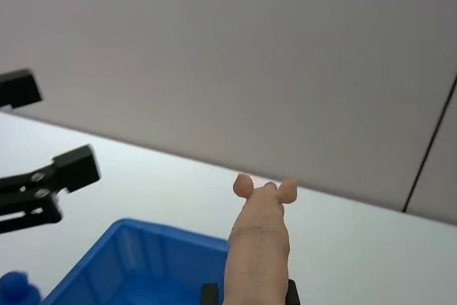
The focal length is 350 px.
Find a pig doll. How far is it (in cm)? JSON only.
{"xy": [257, 268], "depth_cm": 14.8}
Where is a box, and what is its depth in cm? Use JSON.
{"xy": [88, 290], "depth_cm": 33.1}
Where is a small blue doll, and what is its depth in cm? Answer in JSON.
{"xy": [12, 297], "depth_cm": 34.2}
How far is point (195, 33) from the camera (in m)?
0.481
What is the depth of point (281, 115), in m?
0.500
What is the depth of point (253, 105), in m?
0.510
